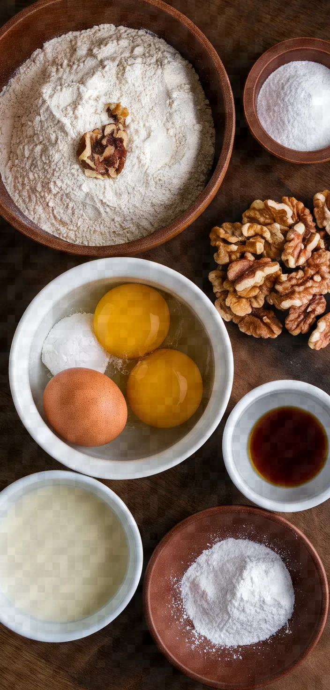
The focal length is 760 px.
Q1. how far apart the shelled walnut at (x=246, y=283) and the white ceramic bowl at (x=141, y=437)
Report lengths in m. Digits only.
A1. 0.110

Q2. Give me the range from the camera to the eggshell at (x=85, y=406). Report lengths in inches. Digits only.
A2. 15.6

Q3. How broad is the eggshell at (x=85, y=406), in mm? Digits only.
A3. 47

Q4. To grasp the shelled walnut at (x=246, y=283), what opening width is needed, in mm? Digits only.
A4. 31

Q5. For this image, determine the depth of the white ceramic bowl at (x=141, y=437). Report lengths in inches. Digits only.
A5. 17.2

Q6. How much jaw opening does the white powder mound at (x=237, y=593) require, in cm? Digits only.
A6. 6.3

